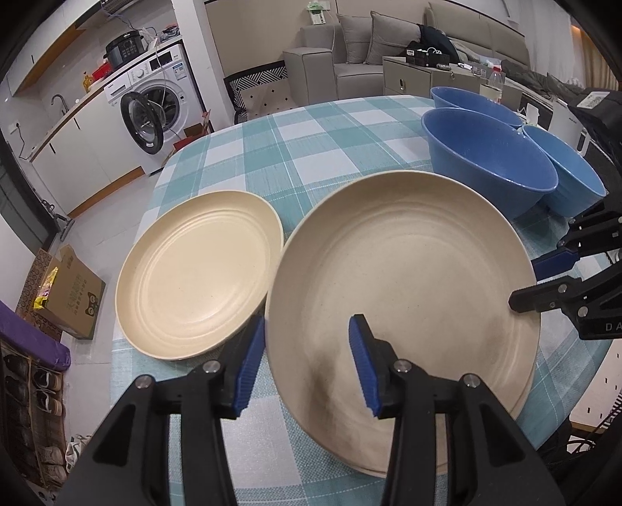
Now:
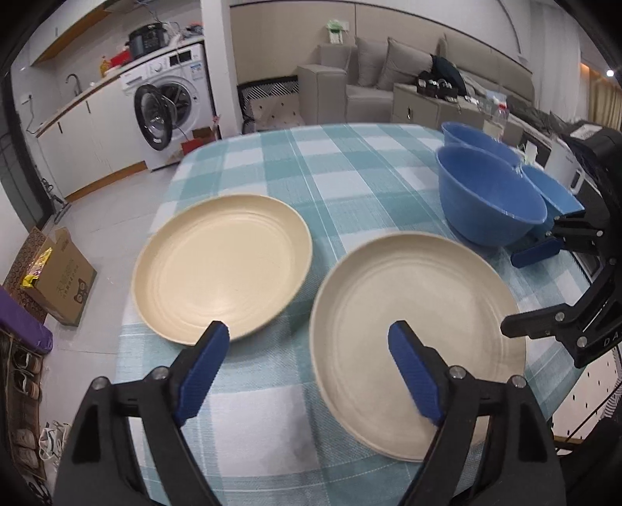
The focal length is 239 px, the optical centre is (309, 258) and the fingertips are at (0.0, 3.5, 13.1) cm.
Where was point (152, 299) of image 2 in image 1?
[135, 312]
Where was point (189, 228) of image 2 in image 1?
[169, 234]
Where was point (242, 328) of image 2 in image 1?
[218, 336]
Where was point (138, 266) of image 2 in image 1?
[119, 280]
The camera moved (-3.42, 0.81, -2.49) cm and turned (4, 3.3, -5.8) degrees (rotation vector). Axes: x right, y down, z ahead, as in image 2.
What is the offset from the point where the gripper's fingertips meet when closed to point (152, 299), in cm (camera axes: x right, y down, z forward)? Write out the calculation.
Same point in image 1: (135, 312)
Lens distortion: too large to triangulate
Depth by eye ≈ 20.7 cm
Right of the camera ≈ -16.4 cm
Down from the camera ≈ 4.2 cm
Offset = (right, down, depth) − fingertips = (-16.4, 4.2, 20.7) − (0.0, 3.5, 13.1) = (-16.4, 0.7, 7.6) cm
Between the fingers? no
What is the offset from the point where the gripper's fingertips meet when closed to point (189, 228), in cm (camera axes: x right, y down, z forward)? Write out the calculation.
Same point in image 1: (169, 234)
Lens distortion: too large to triangulate
Depth by eye ≈ 27.5 cm
Right of the camera ≈ -15.2 cm
Down from the camera ≈ -3.9 cm
Offset = (right, down, depth) − fingertips = (-15.2, -3.9, 27.5) − (0.0, 3.5, 13.1) = (-15.2, -7.4, 14.4) cm
Between the fingers? no
